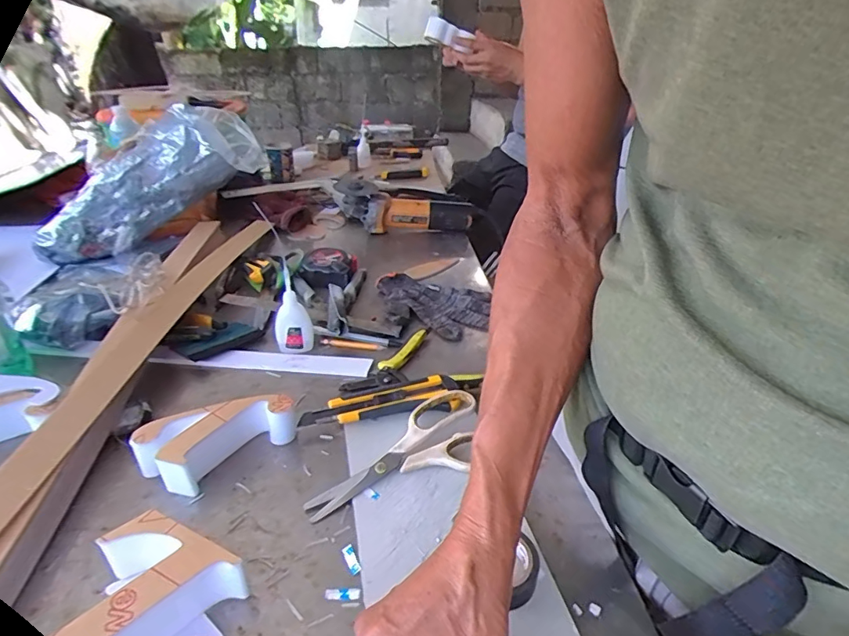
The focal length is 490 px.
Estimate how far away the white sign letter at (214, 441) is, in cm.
46.2
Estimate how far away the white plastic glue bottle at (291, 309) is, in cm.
59.8
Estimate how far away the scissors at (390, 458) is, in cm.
45.1
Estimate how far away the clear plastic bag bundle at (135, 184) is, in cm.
84.5
